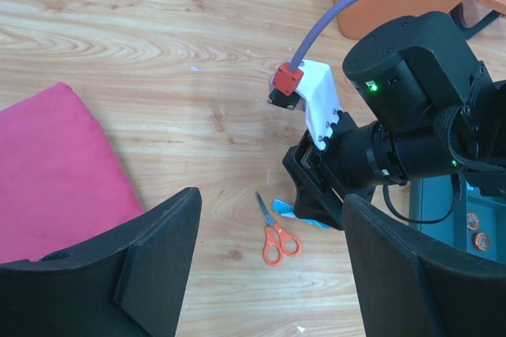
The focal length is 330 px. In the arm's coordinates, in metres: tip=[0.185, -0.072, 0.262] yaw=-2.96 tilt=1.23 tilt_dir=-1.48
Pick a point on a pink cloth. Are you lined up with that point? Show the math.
Pink cloth: pixel (39, 192)
Going straight down, the gripper lands at: (218, 245)
Gap right in the picture ≈ -0.177 m
Gap up in the picture ≈ 0.037 m
Picture right, in the arm's axes = (cos(yaw), sin(yaw)) = (cos(-2.96), sin(-2.96)) = (-0.984, -0.181)
Picture up, in the arm's axes = (-sin(yaw), cos(yaw)) = (0.181, -0.984)
Move = gap right × picture right + gap up × picture up = -0.177 × (-0.984, -0.181) + 0.037 × (0.181, -0.984) = (0.181, -0.004) m
New position = tip + move = (0.185, -0.072) + (0.181, -0.004) = (0.366, -0.076) m
Distance to move = √(0.181² + (-0.004)²) = 0.181 m
Lined up (within 0.02 m)? 0.181 ≥ 0.02, so no
